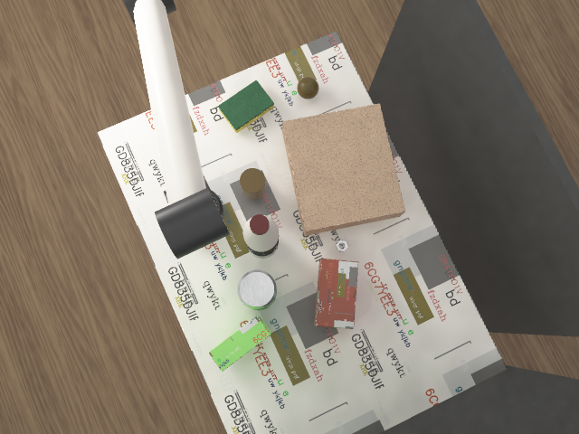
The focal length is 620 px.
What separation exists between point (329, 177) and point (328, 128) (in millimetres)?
93

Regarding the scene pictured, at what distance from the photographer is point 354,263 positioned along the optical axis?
3.628ft

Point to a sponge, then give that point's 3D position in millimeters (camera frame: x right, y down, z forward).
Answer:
(246, 106), at (-83, -213, 1201)

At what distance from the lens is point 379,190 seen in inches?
45.07

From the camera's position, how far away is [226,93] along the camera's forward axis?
1230 millimetres

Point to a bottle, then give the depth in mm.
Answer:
(261,236), 986 mm

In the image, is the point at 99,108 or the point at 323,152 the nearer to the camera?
the point at 323,152

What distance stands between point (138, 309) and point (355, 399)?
90.2 cm

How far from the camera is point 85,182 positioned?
6.233ft

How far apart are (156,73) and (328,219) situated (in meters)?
0.41

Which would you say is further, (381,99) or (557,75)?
(557,75)

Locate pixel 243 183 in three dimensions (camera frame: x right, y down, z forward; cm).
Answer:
(-8.3, -6.2, 113.7)

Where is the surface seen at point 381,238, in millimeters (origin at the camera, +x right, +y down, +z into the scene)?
(176, 41, 1189)

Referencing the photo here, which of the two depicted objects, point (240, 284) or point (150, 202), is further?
point (150, 202)

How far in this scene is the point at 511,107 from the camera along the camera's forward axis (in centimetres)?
106.1

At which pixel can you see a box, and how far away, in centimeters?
[336,294], 109.6 centimeters

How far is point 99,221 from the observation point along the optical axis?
6.170 ft

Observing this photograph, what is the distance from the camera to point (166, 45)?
0.93 m

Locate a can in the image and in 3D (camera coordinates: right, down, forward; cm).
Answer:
(257,289), at (-5.4, 12.2, 104.7)

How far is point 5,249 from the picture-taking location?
1.86 m

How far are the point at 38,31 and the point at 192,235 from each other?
1519 mm
